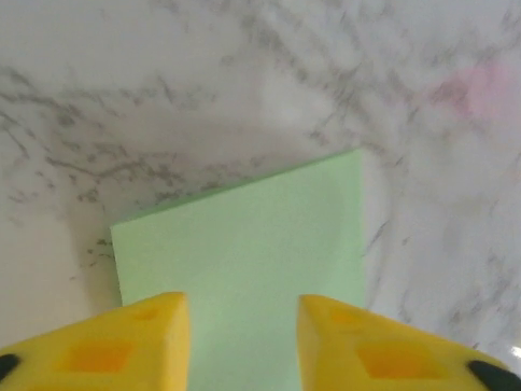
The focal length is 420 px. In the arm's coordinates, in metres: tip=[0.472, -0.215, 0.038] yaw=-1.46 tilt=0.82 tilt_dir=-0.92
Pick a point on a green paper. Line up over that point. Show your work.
Green paper: pixel (252, 246)
Where the gripper would land: (187, 287)
Gap right in the picture ≈ 0.023 m
Gap up in the picture ≈ 0.008 m
Picture right, in the arm's axes = (cos(yaw), sin(yaw)) = (cos(-1.46), sin(-1.46)) = (0.111, -0.994)
Picture up, in the arm's axes = (-sin(yaw), cos(yaw)) = (0.994, 0.111)
Move = gap right × picture right + gap up × picture up = 0.023 × (0.111, -0.994) + 0.008 × (0.994, 0.111) = (0.011, -0.022) m
Target = tip + move = (0.472, -0.215) + (0.011, -0.022) = (0.483, -0.237) m
Length of the move = √(0.011² + (-0.022)²) = 0.025 m
Already lined up (within 0.02 m)? 0.025 ≥ 0.02, so no
